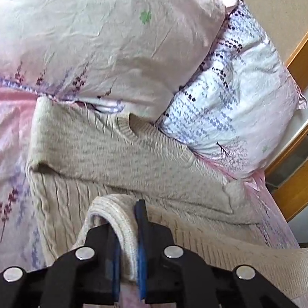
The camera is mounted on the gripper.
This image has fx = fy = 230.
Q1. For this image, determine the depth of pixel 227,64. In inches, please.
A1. 19.2 inches.

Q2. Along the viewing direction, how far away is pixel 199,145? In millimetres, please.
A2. 559 millimetres.

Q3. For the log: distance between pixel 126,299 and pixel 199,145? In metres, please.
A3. 0.420 metres.

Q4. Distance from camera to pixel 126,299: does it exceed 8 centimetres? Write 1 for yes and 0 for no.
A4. 1

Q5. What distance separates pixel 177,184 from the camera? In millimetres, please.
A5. 406 millimetres.

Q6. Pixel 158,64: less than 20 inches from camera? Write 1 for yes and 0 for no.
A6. 1

